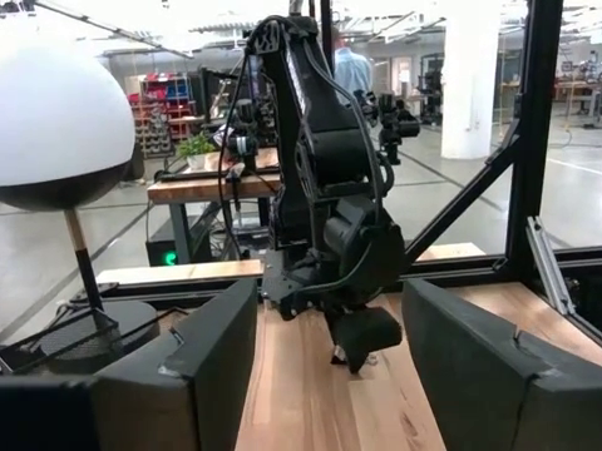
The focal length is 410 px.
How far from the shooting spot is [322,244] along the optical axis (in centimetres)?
48.3

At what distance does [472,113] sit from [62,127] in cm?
491.3

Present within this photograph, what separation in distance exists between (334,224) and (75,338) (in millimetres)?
379

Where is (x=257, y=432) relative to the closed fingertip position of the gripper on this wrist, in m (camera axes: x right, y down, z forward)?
(-0.054, 0.192, 0.301)

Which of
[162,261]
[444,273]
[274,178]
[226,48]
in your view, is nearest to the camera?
[444,273]

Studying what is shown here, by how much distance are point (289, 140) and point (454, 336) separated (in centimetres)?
55.4

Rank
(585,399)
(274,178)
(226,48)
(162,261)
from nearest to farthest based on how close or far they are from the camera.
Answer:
(585,399) < (274,178) < (162,261) < (226,48)

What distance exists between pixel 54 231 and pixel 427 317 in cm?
469.6

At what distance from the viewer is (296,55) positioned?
0.492m

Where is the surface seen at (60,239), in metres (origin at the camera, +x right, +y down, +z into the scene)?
(-2.257, 0.135, 3.792)

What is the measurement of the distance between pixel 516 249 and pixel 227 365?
0.682 metres

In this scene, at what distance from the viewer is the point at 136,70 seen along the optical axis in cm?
469.0

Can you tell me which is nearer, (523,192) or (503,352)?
(503,352)

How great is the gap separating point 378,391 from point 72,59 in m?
0.519

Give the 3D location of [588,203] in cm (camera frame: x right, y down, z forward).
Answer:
(228.5, -17.5, 319.4)

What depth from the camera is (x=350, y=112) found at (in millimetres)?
449

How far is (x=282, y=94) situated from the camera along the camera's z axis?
58.3cm

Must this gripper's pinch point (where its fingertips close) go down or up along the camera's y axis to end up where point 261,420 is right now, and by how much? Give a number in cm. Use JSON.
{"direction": "down", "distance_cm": 18.6}

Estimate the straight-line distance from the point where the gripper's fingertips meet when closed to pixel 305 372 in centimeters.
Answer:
41.6

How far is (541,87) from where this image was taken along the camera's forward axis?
1.882 feet

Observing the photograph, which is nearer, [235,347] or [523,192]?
[235,347]

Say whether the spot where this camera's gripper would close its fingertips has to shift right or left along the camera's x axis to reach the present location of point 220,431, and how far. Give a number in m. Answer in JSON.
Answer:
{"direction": "left", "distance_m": 0.025}

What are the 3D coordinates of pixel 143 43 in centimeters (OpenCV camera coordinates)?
(-176.8, -205.2, 455.0)

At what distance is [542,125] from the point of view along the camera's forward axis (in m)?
0.591

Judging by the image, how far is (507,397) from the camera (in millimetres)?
63

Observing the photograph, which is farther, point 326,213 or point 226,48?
point 226,48

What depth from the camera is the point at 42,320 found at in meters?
2.423
